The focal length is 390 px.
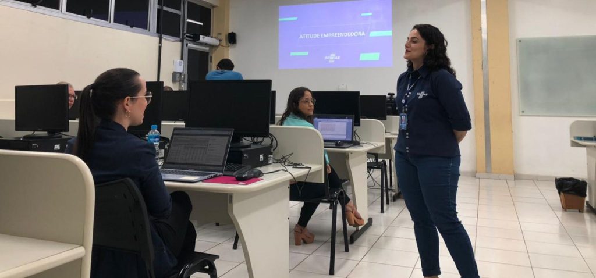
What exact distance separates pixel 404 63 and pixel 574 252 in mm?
4147

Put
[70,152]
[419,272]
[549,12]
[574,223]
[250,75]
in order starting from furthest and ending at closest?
[250,75] > [549,12] > [574,223] > [419,272] > [70,152]

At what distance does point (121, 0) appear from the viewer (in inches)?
225

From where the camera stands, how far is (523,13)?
18.7ft

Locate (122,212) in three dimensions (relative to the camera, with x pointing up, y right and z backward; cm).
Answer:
(-23, -54, -118)

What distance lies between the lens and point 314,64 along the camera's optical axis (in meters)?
6.91

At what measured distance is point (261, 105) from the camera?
2113mm

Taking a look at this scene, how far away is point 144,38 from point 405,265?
17.0 feet

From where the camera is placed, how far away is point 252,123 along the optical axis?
2.11m

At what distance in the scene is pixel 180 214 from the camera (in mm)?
1467

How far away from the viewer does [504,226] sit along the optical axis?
11.1ft

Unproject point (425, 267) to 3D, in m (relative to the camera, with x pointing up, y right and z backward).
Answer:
(-0.67, 0.66, -2.00)

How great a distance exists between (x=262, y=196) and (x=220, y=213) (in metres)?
0.35

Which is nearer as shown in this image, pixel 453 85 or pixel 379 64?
pixel 453 85

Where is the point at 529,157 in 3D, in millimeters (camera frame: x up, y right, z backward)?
(-282, 3454, -5738)

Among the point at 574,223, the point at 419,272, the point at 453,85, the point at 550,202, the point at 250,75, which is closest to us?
the point at 453,85

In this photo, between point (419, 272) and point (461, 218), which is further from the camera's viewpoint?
point (461, 218)

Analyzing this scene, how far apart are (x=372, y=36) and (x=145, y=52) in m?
3.69

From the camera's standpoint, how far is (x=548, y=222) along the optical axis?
11.5ft

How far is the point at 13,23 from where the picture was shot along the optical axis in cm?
427

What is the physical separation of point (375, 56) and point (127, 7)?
157 inches

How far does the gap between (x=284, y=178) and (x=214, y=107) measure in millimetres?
679

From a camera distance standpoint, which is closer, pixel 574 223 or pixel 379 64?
pixel 574 223
